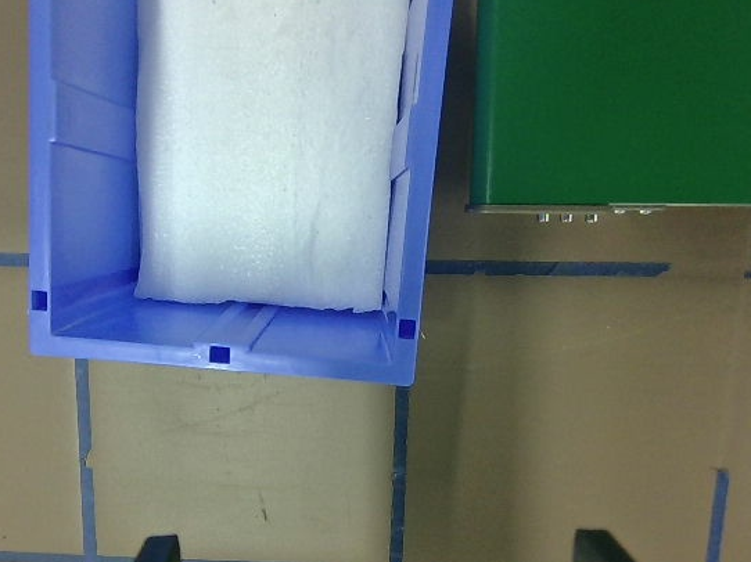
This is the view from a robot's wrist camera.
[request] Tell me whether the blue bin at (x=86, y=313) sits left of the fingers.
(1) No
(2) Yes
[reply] 2
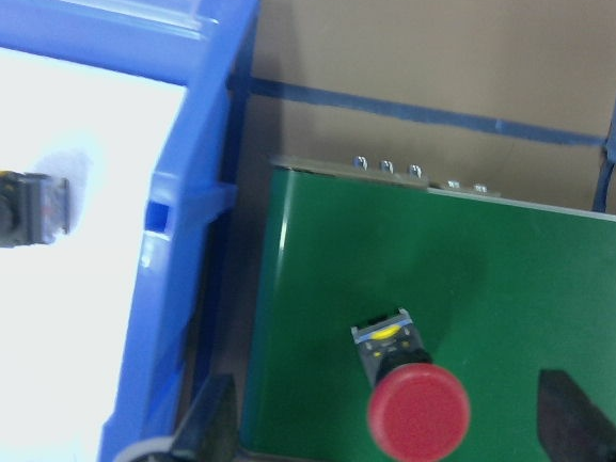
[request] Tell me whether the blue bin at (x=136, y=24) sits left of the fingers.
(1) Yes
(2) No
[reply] 1
